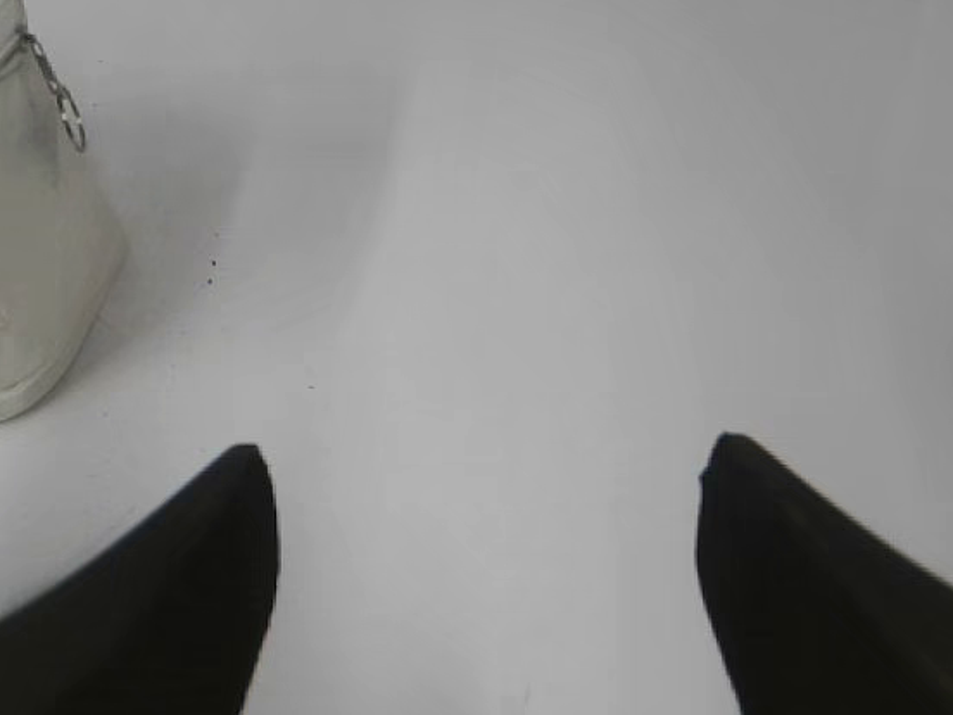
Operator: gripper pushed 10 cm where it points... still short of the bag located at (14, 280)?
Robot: yes
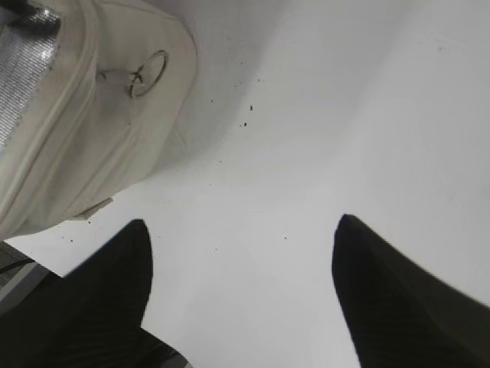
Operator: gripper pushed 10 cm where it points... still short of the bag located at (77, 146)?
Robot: no
